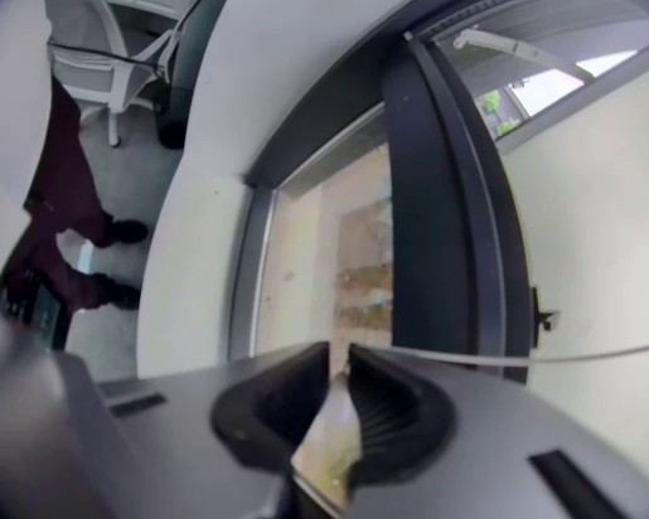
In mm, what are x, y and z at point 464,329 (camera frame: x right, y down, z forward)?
(87, 45, 97)

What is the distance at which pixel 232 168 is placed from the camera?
25.29 inches

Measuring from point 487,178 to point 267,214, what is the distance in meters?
0.694

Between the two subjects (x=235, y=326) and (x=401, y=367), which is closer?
(x=401, y=367)

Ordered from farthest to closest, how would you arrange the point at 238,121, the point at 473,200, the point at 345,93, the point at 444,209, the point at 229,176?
1. the point at 229,176
2. the point at 238,121
3. the point at 345,93
4. the point at 444,209
5. the point at 473,200

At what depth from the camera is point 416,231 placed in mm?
146

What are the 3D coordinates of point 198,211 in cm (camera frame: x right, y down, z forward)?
(-45.0, -16.8, 60.0)

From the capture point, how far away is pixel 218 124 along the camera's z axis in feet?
1.470

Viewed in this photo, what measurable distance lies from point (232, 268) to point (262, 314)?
19.7 centimetres

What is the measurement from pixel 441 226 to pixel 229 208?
71.5 cm

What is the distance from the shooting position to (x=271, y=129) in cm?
47.0

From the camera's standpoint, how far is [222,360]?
57.1 centimetres

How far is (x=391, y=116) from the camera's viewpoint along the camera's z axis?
0.195 m

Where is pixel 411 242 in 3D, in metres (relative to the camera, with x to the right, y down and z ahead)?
(0.074, -0.014, 0.150)

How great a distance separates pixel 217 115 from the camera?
1.370 ft

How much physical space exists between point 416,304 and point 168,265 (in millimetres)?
702

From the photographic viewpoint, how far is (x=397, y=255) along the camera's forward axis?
0.161 metres

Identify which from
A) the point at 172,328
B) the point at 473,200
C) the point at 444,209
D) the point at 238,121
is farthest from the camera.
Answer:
the point at 172,328

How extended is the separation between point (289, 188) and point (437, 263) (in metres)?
0.688

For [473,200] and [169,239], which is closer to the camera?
[473,200]

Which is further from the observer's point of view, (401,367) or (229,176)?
(229,176)

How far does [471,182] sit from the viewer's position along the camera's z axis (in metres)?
0.102

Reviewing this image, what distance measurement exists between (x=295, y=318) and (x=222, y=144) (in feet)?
2.292
